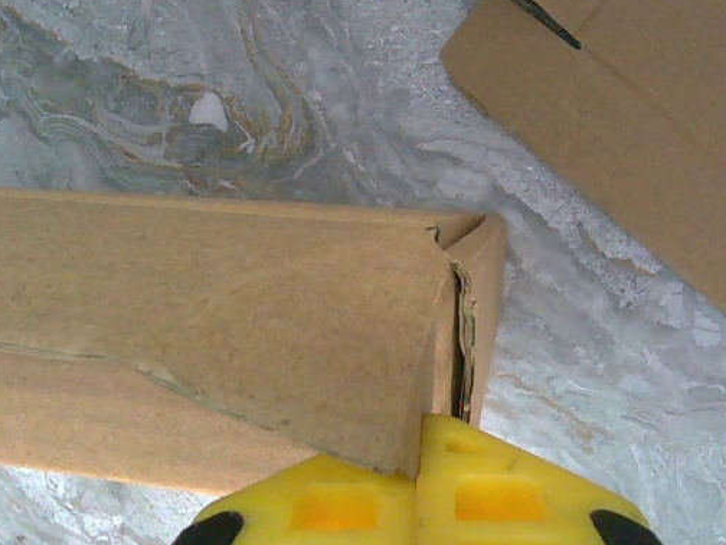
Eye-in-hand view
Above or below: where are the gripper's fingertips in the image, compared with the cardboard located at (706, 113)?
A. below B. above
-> A
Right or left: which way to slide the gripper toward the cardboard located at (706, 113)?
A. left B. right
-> B
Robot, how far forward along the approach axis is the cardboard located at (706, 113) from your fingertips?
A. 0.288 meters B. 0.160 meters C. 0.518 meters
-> B
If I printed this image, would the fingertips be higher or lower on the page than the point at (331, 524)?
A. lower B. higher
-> B
